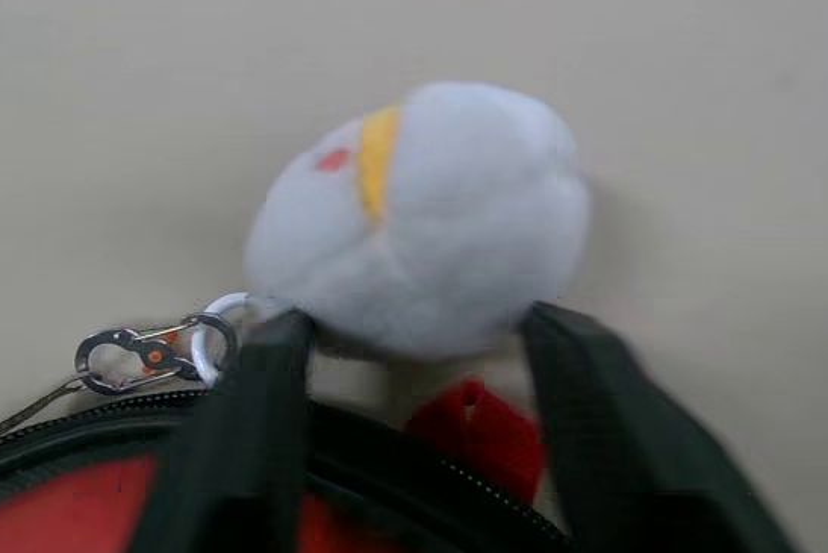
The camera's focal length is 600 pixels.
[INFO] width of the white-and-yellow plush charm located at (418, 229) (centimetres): 5.4
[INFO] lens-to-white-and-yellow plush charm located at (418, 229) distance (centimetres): 8.9
